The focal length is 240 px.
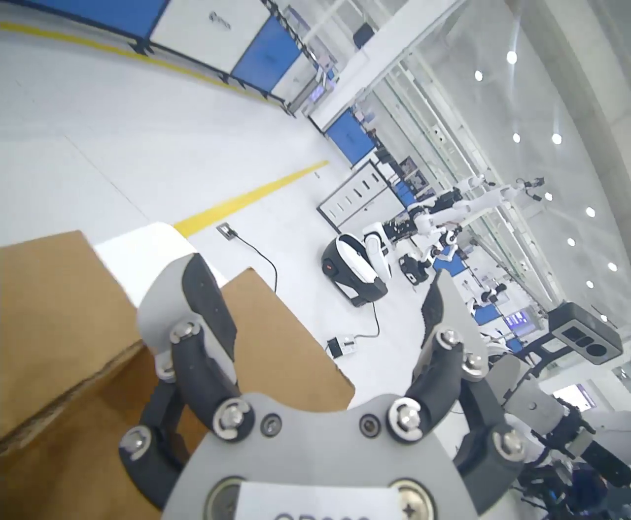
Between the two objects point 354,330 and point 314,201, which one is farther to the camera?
point 314,201

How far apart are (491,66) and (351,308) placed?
751.0cm

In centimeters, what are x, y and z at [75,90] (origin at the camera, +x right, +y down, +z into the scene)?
(-141.4, -97.3, 120.6)

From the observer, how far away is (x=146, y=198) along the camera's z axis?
3.919 ft

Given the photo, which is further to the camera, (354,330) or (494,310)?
(494,310)

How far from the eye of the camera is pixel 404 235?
2054 mm

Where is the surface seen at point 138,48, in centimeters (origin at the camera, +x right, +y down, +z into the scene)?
(-170.1, -196.1, 198.8)

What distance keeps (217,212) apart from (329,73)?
6.143 meters

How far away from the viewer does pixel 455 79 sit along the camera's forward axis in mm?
6127

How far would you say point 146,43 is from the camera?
201.1 centimetres

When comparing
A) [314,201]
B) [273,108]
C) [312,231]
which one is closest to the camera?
[312,231]

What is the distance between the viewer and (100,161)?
1.105 metres

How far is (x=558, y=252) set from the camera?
685.7cm

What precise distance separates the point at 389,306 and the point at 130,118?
2978mm

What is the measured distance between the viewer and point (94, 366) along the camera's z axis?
0.573 feet

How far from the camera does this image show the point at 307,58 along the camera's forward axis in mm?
4235

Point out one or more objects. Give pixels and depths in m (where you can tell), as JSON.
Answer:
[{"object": "table", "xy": [153, 237], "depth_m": 0.451}, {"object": "box", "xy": [59, 315]}, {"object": "white label", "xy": [305, 500]}]

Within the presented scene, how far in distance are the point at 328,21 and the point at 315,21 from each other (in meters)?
0.426
